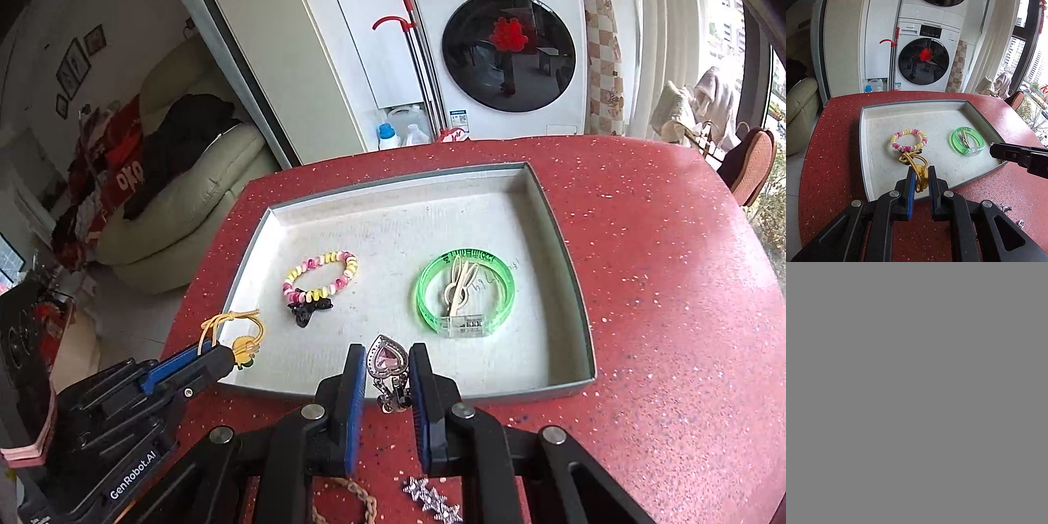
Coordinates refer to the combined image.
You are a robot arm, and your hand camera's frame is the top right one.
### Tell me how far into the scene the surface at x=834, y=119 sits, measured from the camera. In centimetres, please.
27 cm

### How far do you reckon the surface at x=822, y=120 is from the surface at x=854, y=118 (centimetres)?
10 cm

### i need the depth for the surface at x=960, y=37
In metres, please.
1.02 m

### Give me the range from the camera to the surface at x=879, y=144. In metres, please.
0.23 m

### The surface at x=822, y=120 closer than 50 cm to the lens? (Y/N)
Y

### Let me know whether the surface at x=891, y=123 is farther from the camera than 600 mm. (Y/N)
N

